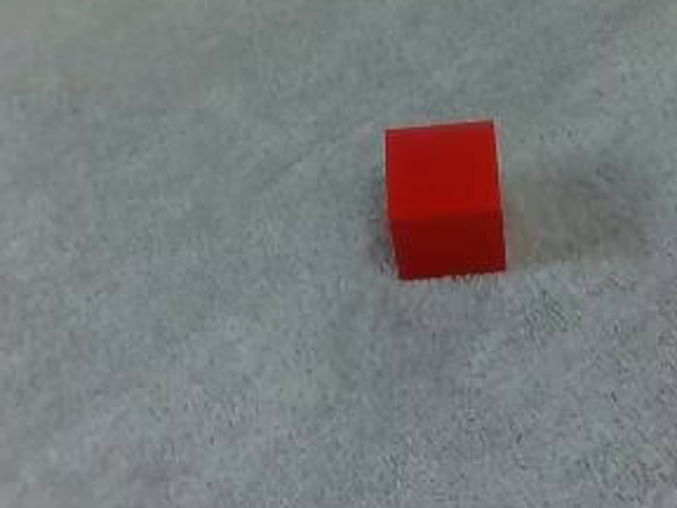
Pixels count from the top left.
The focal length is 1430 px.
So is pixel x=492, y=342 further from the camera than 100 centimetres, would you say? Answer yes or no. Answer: No.
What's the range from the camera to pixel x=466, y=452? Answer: The camera is separated from pixel x=466, y=452 by 45.4 centimetres.
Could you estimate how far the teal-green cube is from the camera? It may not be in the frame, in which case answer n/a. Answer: n/a
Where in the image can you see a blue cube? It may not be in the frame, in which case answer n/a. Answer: n/a
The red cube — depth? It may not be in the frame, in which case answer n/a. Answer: Along the camera's viewing axis, the red cube is 46.4 centimetres out.
